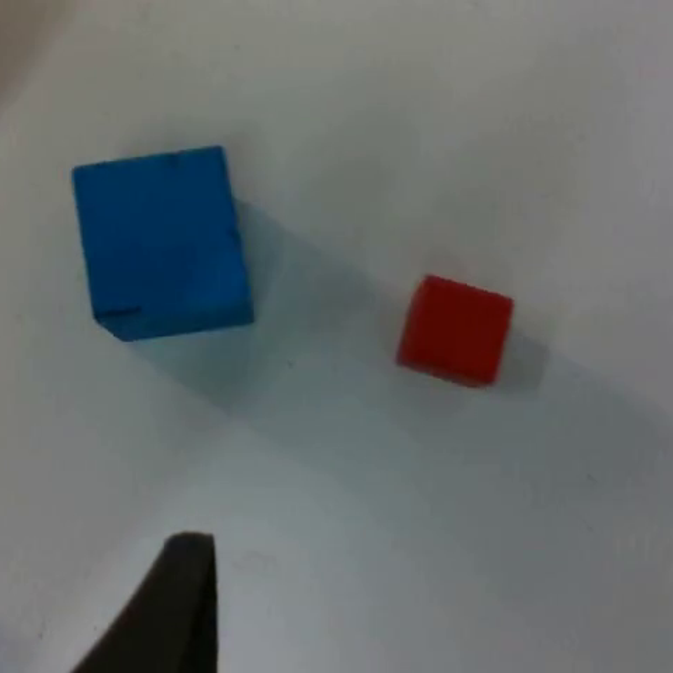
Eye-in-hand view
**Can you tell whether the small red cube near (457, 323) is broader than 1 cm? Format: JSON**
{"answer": true}

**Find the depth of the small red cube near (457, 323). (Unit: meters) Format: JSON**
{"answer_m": 0.279}

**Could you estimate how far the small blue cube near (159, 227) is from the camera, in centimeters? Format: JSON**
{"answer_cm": 25.9}

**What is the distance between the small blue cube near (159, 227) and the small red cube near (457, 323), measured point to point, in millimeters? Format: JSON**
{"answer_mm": 101}

